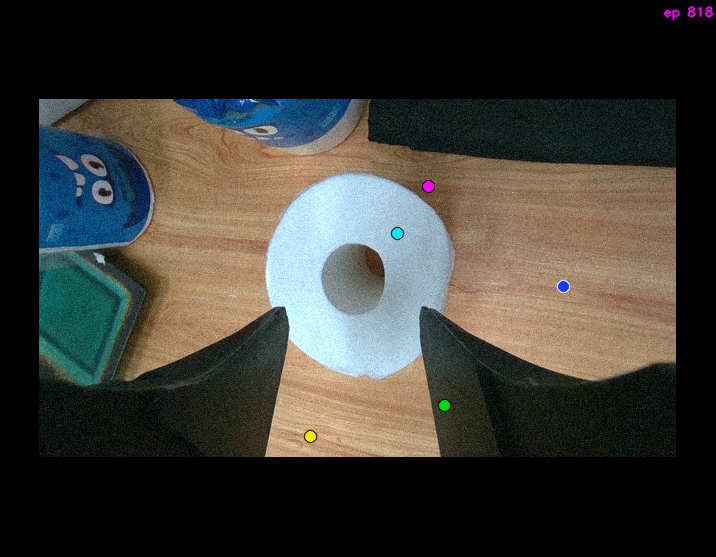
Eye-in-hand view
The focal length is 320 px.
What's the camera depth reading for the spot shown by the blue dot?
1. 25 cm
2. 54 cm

1

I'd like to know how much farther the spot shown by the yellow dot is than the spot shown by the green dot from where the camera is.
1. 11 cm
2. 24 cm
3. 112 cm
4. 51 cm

2

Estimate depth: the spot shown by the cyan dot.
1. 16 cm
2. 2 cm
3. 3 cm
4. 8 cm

1

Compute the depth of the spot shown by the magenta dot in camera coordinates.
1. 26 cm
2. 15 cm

1

